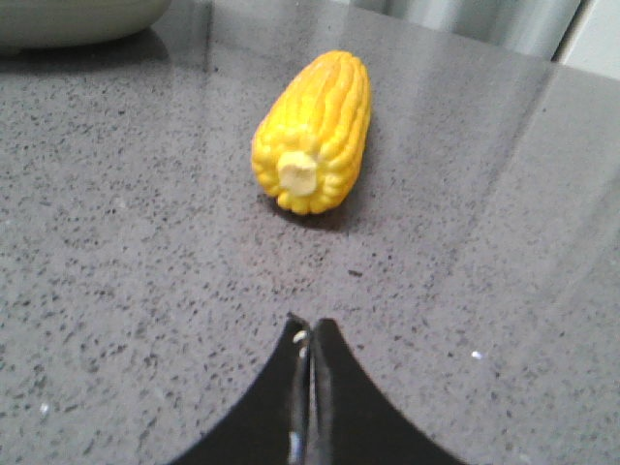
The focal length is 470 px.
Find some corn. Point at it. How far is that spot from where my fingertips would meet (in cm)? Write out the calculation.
Where the fingertips would meet: at (316, 351), depth ≈ 11.7 cm
Corn: at (308, 142), depth ≈ 19.8 cm
Forward = object depth − fingertip depth = 19.8 − 11.7 = 8.1 cm
Right of the fingertips ≈ -0.3 cm
Down from the fingertips ≈ -6.5 cm
Distance = √(forward² + right² + down²) = √(8.1² + (-0.3)² + (-6.5)²) = 10.4 cm
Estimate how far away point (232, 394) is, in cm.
14.6
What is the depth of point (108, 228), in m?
0.19
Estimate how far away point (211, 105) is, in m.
0.30
